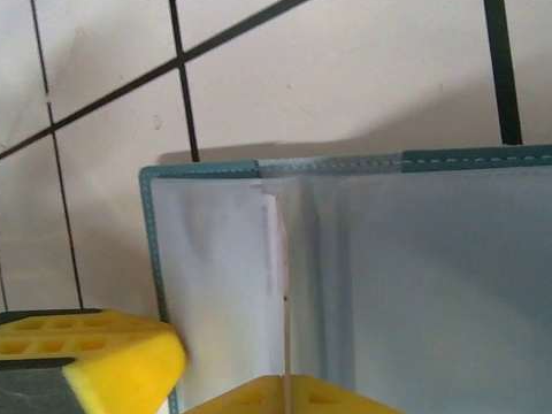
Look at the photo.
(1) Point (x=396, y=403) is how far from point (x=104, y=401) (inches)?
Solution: 3.3 in.
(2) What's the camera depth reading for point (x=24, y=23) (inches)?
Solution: 9.2 in.
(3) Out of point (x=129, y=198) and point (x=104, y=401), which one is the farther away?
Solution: Point (x=129, y=198).
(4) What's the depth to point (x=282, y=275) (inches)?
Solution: 5.1 in.
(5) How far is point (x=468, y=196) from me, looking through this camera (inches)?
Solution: 3.8 in.
